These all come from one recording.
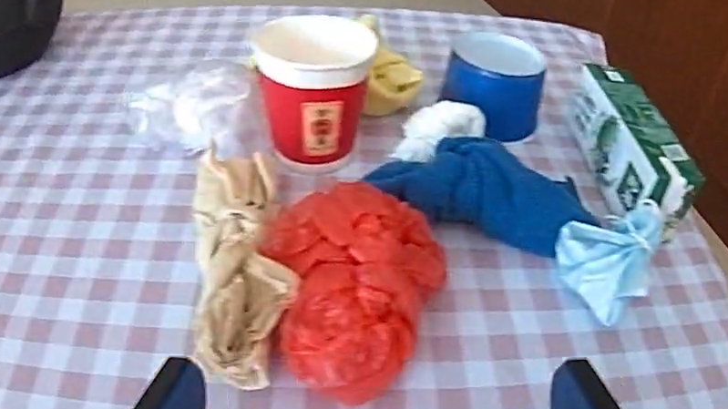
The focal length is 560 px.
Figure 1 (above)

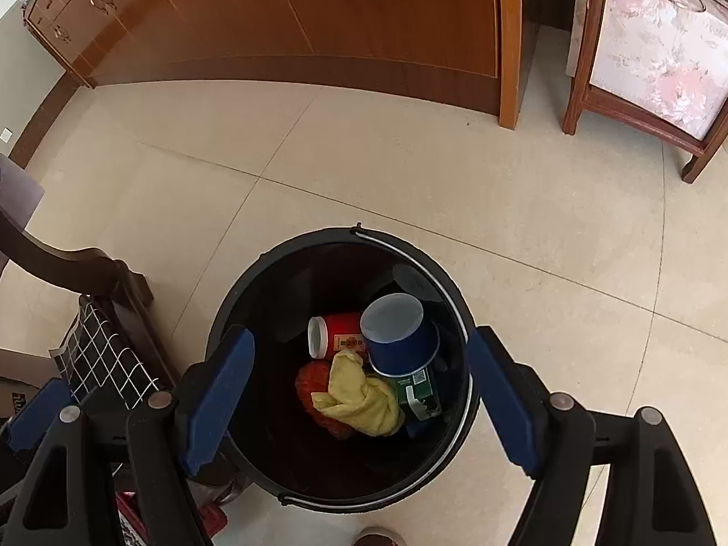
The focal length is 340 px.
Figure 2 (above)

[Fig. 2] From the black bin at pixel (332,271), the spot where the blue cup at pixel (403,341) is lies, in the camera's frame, 7.1 cm to the right, 6.7 cm down and 2.7 cm back.
